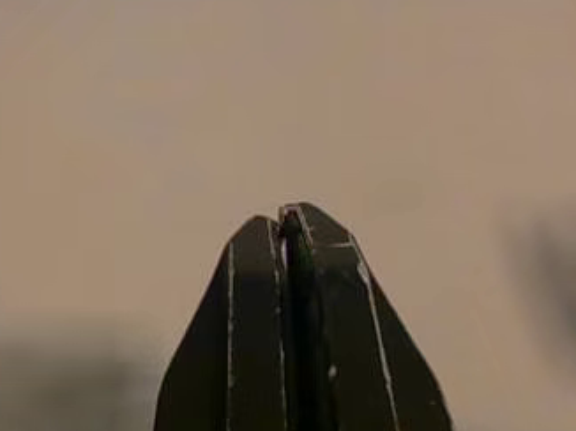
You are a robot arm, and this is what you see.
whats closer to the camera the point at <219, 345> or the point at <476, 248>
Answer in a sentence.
Between the point at <219, 345> and the point at <476, 248>, the lens is nearest to the point at <219, 345>.
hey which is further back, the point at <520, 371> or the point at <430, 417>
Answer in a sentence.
From the camera's viewpoint, the farther of the point at <520, 371> and the point at <430, 417> is the point at <520, 371>.
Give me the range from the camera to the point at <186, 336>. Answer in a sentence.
The z-distance from the camera to the point at <186, 336> is 8.4cm.
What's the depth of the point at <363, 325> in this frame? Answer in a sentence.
The camera's distance to the point at <363, 325> comes out to 7.8cm.
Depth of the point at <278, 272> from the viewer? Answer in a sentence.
The camera is separated from the point at <278, 272> by 8.7cm.
